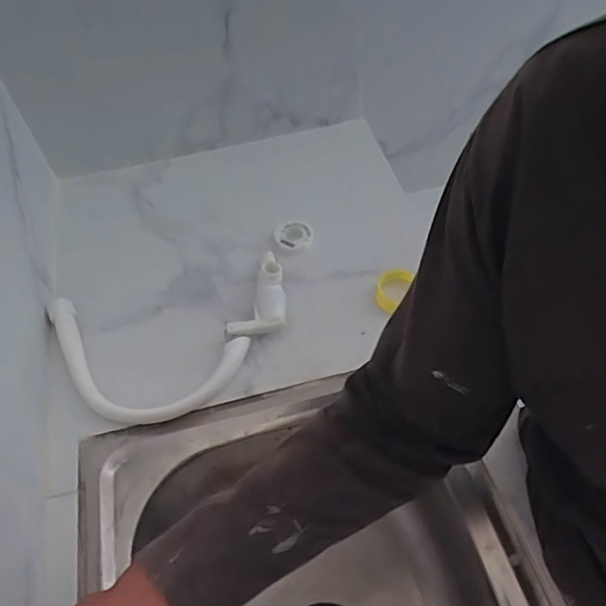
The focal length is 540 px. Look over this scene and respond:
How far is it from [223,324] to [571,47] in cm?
49.8

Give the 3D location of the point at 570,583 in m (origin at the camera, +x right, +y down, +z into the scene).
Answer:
(0.208, 0.218, 0.417)

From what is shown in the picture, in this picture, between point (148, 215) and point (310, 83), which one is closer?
point (148, 215)

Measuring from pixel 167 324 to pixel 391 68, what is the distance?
1.870 ft

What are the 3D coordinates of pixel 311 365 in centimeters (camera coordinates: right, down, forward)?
(1.0, 7.3, 62.7)

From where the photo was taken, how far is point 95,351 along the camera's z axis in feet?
2.11

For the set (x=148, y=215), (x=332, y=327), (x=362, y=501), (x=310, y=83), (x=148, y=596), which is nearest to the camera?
(x=148, y=596)

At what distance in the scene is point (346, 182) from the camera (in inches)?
39.81

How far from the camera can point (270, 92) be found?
932 mm

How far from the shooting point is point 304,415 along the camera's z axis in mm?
601

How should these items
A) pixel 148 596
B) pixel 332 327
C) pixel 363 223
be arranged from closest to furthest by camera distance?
pixel 148 596
pixel 332 327
pixel 363 223

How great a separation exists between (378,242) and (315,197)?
19.1 centimetres

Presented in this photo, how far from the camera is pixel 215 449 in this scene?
59.4 centimetres

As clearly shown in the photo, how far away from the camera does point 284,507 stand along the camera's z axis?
1.313 feet

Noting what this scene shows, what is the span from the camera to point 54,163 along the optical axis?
1.14m

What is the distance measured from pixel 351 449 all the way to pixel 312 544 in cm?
7.8

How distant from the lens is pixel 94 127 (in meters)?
1.03

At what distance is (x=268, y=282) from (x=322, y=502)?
0.31 meters

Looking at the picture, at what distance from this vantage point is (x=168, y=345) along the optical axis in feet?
2.14

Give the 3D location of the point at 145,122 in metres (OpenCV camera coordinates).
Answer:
(-0.309, -0.353, 1.050)

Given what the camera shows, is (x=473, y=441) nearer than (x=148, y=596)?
No

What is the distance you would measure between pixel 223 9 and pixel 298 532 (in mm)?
666

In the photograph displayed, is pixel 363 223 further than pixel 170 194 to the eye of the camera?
Yes
